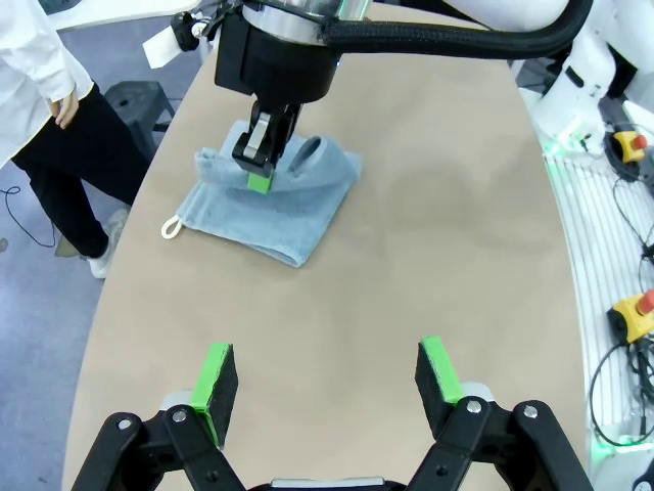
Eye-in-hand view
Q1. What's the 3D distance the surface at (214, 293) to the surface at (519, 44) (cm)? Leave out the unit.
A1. 36

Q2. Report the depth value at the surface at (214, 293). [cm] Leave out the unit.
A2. 39

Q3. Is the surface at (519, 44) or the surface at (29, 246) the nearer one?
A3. surface at (519, 44)

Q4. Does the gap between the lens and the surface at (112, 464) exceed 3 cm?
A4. Yes

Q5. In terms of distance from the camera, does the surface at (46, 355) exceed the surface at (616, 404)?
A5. Yes

